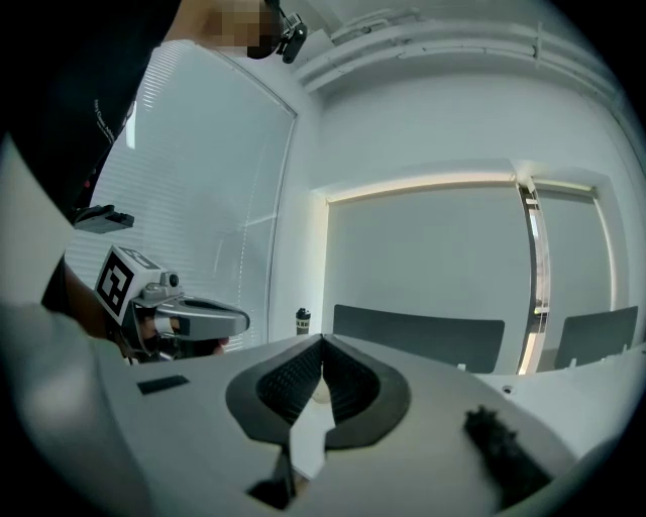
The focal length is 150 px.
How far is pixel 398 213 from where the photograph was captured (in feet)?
2.812

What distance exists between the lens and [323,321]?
1049 mm

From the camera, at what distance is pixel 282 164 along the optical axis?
0.862 metres

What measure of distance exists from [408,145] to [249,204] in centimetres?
97.7

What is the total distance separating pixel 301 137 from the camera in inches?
38.34

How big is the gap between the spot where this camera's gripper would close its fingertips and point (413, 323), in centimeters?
65.8

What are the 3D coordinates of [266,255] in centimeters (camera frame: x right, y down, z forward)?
(-30.6, -1.7, 79.2)

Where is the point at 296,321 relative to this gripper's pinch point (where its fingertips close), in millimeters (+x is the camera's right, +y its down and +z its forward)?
(-150, 304, 721)

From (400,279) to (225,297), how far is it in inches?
35.59

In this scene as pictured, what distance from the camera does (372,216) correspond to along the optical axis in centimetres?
94.5

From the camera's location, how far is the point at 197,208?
20.48 inches

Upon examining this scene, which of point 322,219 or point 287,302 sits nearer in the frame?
point 287,302

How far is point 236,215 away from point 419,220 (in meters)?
0.979

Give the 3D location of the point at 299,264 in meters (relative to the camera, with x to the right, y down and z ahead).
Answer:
(-0.153, 0.031, 0.946)

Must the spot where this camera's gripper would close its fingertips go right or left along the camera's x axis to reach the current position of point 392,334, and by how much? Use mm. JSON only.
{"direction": "right", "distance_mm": 322}

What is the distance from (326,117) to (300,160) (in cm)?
70.5

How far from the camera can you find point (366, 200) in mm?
981

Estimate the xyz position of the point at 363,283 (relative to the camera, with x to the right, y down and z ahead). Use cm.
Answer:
(25.0, 15.1, 92.7)

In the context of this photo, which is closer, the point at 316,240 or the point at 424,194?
the point at 424,194

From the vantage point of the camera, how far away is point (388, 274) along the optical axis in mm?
851

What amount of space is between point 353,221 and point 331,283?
17.85 inches

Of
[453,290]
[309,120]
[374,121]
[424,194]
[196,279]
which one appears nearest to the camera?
[196,279]

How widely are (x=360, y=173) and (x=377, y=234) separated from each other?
0.408 meters

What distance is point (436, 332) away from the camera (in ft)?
1.699

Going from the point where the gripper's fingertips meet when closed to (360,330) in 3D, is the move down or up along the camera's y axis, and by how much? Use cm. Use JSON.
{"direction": "down", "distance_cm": 30.8}

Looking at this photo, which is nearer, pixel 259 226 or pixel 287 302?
pixel 259 226

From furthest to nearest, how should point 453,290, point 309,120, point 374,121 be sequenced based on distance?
point 309,120, point 374,121, point 453,290
